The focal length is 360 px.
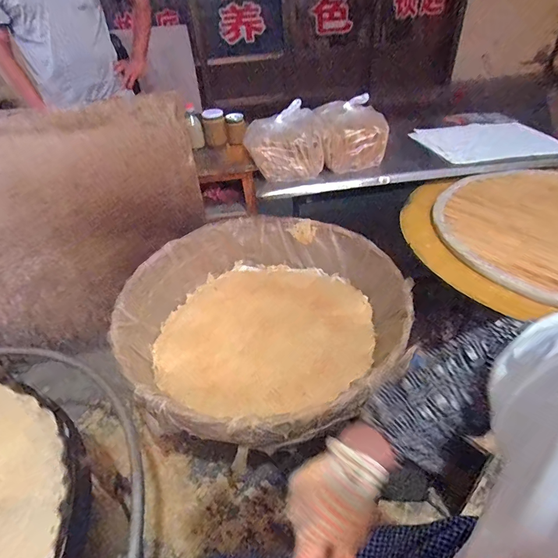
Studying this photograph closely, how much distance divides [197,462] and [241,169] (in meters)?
0.921

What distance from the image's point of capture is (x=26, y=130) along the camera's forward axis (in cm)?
94.6

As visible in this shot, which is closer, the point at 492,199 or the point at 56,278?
the point at 492,199

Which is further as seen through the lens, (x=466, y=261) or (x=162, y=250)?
(x=162, y=250)

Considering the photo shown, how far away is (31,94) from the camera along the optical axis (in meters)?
1.449

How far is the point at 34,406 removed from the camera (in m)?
0.621

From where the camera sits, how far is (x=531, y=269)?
2.681 feet

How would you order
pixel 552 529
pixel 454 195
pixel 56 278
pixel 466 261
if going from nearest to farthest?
pixel 552 529 → pixel 466 261 → pixel 454 195 → pixel 56 278

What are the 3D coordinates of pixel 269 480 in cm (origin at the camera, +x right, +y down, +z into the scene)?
(-2.7, 57.4, 102.5)

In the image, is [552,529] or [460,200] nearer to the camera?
[552,529]

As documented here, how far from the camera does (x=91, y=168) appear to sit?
1.051m

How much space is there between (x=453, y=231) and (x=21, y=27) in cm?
165.4

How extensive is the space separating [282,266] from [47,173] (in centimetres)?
77.0

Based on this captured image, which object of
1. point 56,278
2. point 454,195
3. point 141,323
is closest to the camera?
point 141,323

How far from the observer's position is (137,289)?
3.335 ft

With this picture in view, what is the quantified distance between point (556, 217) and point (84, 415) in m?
1.538

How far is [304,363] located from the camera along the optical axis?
3.176ft

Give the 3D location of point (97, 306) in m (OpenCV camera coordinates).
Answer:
(-0.666, 0.099, 1.325)

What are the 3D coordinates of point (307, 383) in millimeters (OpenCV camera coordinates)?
(73, 264, 913)

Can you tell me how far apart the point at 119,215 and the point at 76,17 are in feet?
2.844

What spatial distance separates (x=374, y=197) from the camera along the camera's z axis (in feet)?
4.050

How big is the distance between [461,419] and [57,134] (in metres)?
1.129

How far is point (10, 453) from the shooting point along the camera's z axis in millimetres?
570
